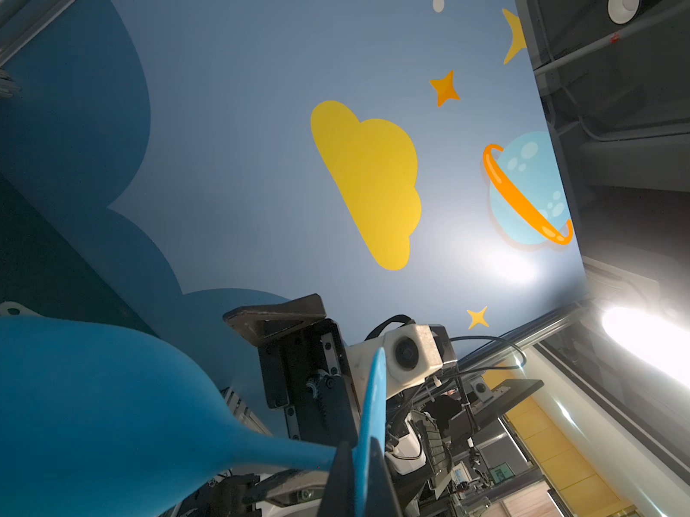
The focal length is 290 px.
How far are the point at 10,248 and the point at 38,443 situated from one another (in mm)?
597

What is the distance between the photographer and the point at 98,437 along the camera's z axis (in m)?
0.09

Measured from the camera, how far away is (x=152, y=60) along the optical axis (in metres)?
0.56

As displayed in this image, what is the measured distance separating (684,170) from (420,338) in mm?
2755

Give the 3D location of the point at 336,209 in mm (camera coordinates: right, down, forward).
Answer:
(-18, -94, 642)

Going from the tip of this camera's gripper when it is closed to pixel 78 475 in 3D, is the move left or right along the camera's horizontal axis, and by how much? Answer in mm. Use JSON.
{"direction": "left", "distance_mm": 86}

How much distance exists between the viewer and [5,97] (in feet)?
1.82

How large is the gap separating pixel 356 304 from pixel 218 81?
0.50 metres

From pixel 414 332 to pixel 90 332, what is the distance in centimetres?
16.7

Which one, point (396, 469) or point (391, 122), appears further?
point (391, 122)

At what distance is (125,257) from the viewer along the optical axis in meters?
0.64

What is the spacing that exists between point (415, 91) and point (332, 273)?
1.264ft

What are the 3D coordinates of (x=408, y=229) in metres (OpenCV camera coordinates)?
(0.145, -0.057, 0.662)

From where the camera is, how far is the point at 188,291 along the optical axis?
2.205 ft

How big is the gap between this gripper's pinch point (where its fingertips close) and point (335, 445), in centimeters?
13.6

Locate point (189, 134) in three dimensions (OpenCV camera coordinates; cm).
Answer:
(-29.4, -21.7, 59.1)

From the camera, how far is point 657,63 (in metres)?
2.16

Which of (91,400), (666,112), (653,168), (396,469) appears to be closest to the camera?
(91,400)

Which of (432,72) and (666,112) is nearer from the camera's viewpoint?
(432,72)

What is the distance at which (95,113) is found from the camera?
0.57 m

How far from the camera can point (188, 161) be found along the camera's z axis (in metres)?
0.60

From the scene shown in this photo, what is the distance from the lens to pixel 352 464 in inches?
3.02

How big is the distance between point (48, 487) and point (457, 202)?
68.5 centimetres

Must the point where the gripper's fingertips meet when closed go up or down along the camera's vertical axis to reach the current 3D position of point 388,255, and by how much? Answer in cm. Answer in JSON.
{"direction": "up", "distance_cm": 6.1}

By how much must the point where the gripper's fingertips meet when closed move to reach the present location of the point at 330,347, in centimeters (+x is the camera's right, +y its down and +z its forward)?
(-1.4, 1.1, 14.8)

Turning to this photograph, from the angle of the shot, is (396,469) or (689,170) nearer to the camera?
(396,469)

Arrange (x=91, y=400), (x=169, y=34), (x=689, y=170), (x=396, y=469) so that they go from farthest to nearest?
(x=689, y=170) → (x=169, y=34) → (x=396, y=469) → (x=91, y=400)
